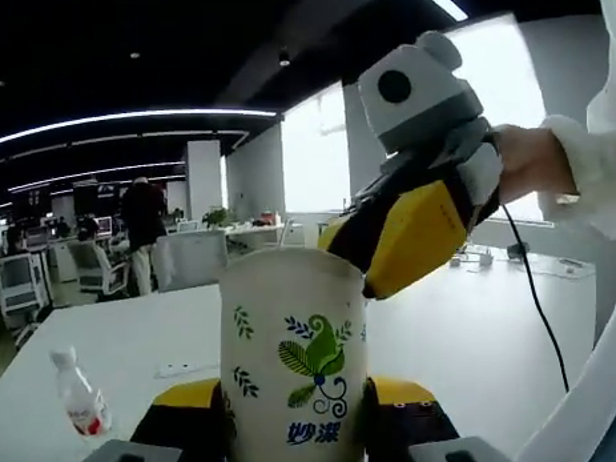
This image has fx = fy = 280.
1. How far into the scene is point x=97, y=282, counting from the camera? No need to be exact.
2.1 meters
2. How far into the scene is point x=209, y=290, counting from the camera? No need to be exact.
1.0 meters
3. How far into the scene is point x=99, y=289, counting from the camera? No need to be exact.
2.1 meters
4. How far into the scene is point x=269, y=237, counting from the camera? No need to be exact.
3.8 meters
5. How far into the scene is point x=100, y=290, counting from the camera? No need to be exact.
2.1 meters
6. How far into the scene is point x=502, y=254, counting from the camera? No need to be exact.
1.3 meters
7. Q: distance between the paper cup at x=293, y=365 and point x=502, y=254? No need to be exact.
1.7 meters
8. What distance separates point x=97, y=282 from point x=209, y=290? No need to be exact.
2.0 meters
